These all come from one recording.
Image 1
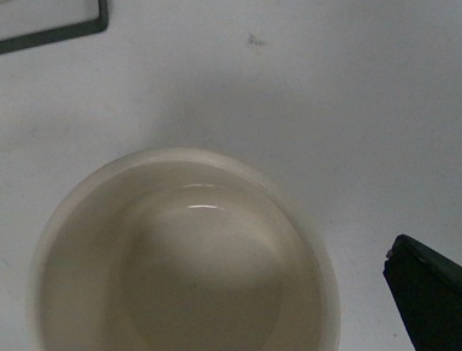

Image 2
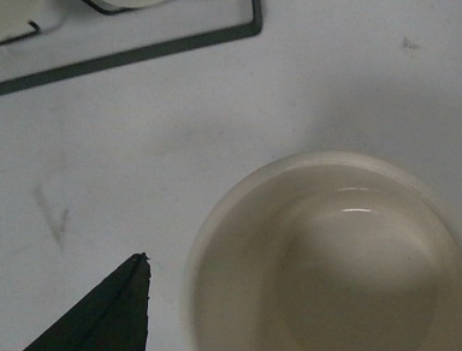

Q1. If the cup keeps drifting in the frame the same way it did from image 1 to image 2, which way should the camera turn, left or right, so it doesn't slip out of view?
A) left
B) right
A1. B

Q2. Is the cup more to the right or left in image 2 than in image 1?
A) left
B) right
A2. B

